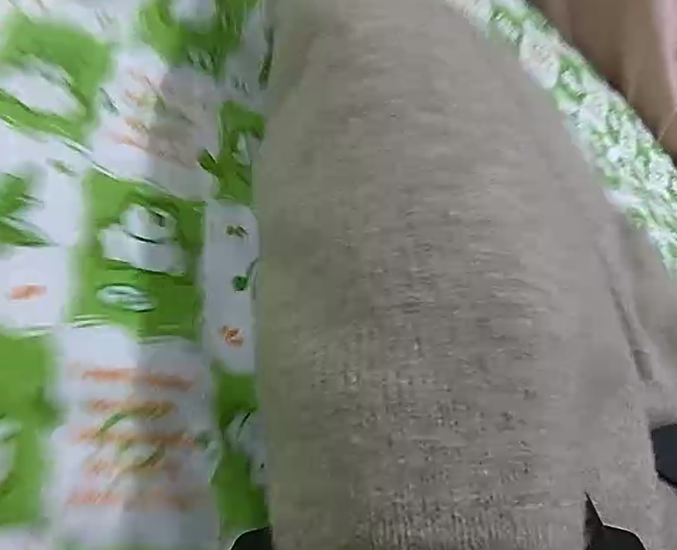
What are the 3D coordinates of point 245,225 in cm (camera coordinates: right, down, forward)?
(-2.5, -1.4, 14.5)

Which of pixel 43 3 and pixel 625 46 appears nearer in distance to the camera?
pixel 43 3

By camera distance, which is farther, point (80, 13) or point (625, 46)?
point (625, 46)

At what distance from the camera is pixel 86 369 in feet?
0.341

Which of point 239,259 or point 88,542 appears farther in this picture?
point 239,259

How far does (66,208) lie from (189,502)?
0.070 m

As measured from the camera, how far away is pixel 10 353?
0.310 ft

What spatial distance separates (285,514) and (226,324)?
58mm

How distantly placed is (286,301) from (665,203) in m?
0.446

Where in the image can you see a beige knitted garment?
(431, 278)

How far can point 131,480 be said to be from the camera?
0.102 metres

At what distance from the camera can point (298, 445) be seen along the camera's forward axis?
3.36 inches

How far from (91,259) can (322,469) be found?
71 mm

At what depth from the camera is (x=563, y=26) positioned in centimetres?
37.9

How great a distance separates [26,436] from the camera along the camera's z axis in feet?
0.297

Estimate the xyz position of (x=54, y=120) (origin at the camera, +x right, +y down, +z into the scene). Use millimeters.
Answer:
(-71, -39, 118)

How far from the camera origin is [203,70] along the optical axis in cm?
15.4

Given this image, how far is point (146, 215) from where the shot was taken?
126 millimetres
